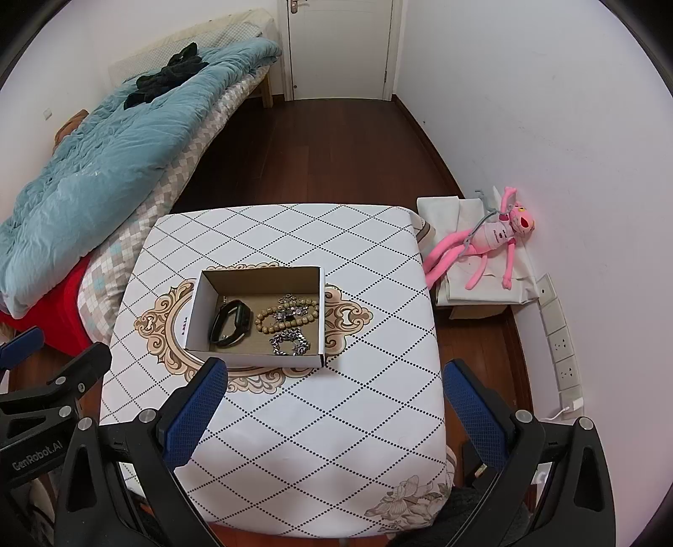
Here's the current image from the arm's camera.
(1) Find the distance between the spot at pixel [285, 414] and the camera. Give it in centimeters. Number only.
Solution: 30.8
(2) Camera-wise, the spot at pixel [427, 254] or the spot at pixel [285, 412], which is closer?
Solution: spot at pixel [285, 412]
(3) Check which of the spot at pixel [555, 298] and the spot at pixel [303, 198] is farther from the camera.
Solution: spot at pixel [303, 198]
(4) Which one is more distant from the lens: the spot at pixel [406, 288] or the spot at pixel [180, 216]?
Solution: spot at pixel [180, 216]
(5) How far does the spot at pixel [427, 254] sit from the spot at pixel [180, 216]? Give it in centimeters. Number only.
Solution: 67.8
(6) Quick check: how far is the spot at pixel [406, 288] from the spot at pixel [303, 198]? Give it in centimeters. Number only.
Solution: 89.4
